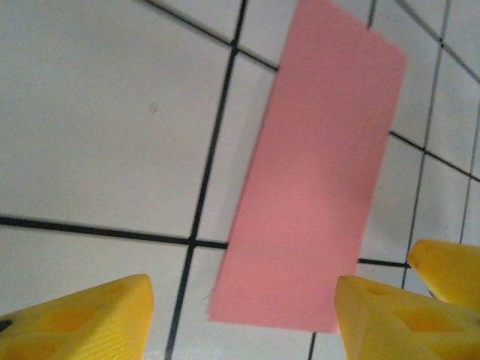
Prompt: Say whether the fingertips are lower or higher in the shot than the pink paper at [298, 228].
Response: The fingertips are lower in the shot.

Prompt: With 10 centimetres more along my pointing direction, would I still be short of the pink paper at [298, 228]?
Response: no

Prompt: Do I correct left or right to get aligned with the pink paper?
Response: Looks like right.

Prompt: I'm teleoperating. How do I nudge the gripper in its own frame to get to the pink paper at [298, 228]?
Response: The gripper should go 3.5 centimetres to the right, 3.3 centimetres down and 8.0 centimetres forward.

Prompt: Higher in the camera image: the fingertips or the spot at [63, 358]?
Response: In the camera image, the fingertips appear higher than the spot at [63, 358].

